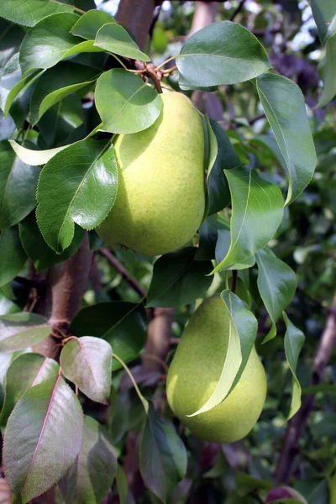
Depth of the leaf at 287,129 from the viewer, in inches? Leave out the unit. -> 20
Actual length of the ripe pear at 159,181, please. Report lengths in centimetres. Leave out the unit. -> 10
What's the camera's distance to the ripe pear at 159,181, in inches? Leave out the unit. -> 20
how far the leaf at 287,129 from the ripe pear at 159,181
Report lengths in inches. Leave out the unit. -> 4
